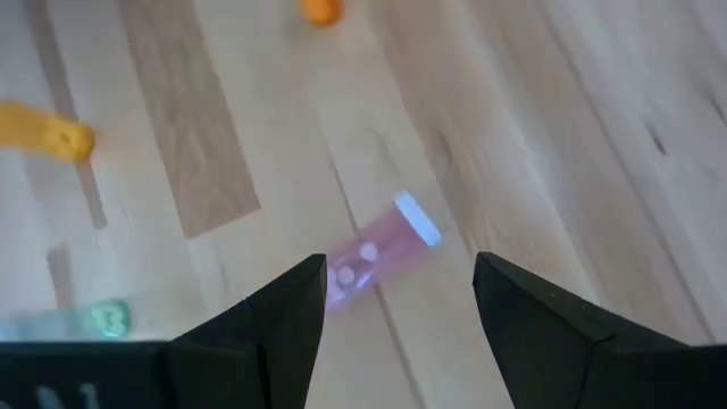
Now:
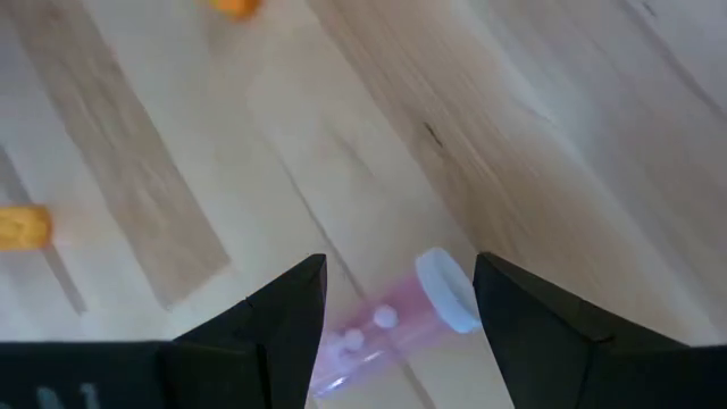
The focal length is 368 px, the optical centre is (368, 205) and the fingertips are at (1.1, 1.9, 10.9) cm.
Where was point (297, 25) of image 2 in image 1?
[362, 41]
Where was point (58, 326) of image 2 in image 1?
[74, 235]
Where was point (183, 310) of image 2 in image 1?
[204, 240]
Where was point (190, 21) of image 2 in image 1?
[277, 18]
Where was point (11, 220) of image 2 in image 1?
[60, 131]
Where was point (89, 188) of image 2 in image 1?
[141, 122]
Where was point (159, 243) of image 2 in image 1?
[197, 182]
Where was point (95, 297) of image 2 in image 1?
[120, 215]
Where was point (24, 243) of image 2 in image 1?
[63, 154]
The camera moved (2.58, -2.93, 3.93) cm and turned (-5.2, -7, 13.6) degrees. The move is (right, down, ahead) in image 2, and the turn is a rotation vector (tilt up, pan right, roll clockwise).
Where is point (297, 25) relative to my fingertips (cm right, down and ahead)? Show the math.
Match in image 1: (362, 41)
Lens distortion: small
Without the rotation = (362, 41) rotated by (5.2, 7, -13.6) degrees = (363, 1)
Disparity in x = 363 - 297 = 66 px
Pixels from centre = 363 - 368 = -5 px
Depth = (focal length · move right - pixels from centre · move ahead) / disparity = (368 · 2.58 - (-5) · 3.93) / 66 = (949.44 - (-19.65)) / 66 = 969.09 / 66 = 14.7 cm
Right of the camera = (x - centre x) · depth / focal length = (297 - 368) · 14.7 / 368 = -2.8 cm
Down from the camera = (y - centre y) · depth / focal length = (25 - 205) · 14.7 / 368 = -7.2 cm
From the fingertips = (right, down, depth) - fingertips = (-2.8, -7.2, 14.7) - (1.1, 1.9, 10.9) = (-3.9, -9.1, 3.8) cm
Is that point where the fingertips would close? no
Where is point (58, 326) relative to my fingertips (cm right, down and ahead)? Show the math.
Match in image 1: (74, 235)
Lens distortion: small
Without the rotation = (74, 235) rotated by (5.2, 7, -13.6) degrees = (153, 258)
Disparity in x = 153 - 58 = 95 px
Pixels from centre = 153 - 368 = -215 px
Depth = (focal length · move right - pixels from centre · move ahead) / disparity = (368 · 2.58 - (-215) · 3.93) / 95 = (949.44 - (-844.95)) / 95 = 1794.39 / 95 = 18.9 cm
Right of the camera ≈ -16.2 cm
Down from the camera ≈ 6.3 cm
From the fingertips = (right, down, depth) - fingertips = (-16.2, 6.3, 18.9) - (1.1, 1.9, 10.9) = (-17.3, 4.4, 8.0) cm
Is that point where the fingertips would close? no
